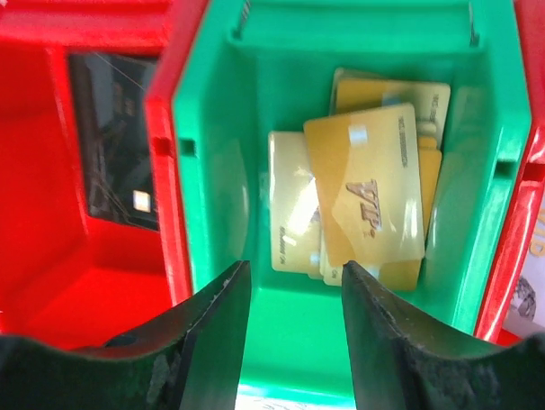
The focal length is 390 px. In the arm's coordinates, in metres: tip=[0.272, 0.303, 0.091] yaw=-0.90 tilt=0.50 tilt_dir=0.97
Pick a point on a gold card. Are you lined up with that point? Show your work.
Gold card: at (294, 215)
Spot straight below the gripper: (317, 204)
Offset right in the image ≈ -0.013 m
Offset up in the image ≈ -0.009 m
Image right, in the arm's axes = (cos(yaw), sin(yaw)) = (cos(-0.90), sin(-0.90)) = (0.622, -0.783)
Image up, in the arm's axes = (-sin(yaw), cos(yaw)) = (0.783, 0.622)
Move = offset right · image right + offset up · image up = -0.013 · (0.622, -0.783) + (-0.009) · (0.783, 0.622) = (-0.015, 0.005) m
New position = tip + move = (0.272, 0.303) + (-0.015, 0.005) = (0.257, 0.308) m
Distance to move = √((-0.015)² + 0.005²) = 0.016 m
Lined up (within 0.02 m)? 0.016 < 0.02, so yes
